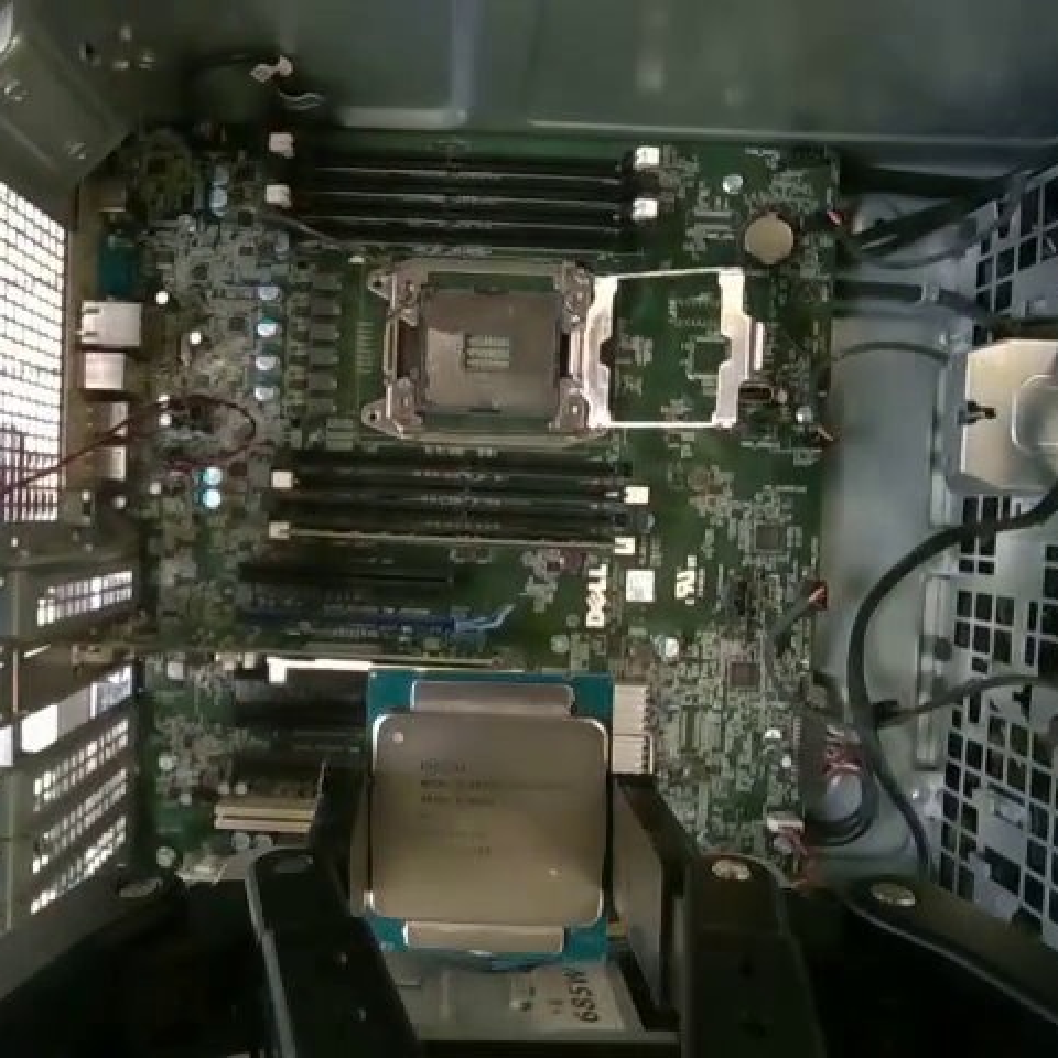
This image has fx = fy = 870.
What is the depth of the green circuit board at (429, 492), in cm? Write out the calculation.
Actual span ≈ 28.4 cm
Edges: (143, 491), (819, 494)
Apparent span = √((819 − 143)² + (494 − 491)²) = 676 px
Depth = focal length × actual span / apparent span = 870 × 28.4 / 676 = 36.6 cm
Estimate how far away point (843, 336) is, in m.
0.380
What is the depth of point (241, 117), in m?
0.357
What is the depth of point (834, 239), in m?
0.366
